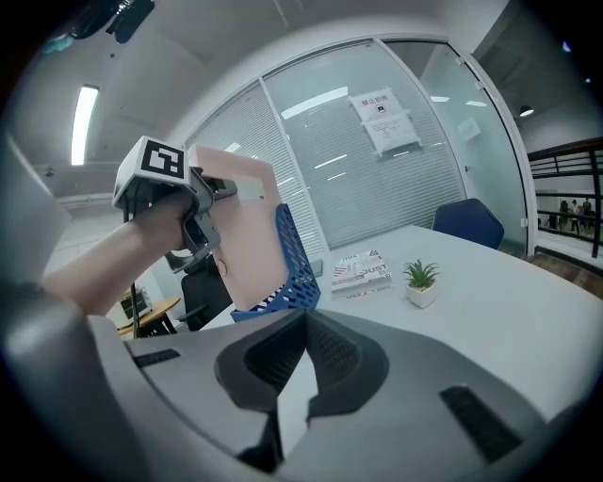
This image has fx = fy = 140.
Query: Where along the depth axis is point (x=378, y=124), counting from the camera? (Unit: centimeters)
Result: 69.3
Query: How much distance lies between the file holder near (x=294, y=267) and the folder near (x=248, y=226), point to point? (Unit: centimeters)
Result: 15.2
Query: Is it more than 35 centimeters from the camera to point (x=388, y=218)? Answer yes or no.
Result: Yes
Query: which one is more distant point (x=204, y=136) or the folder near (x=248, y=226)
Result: point (x=204, y=136)
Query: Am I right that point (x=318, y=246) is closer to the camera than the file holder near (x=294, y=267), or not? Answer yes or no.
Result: No
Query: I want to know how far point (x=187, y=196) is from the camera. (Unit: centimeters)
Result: 14.1
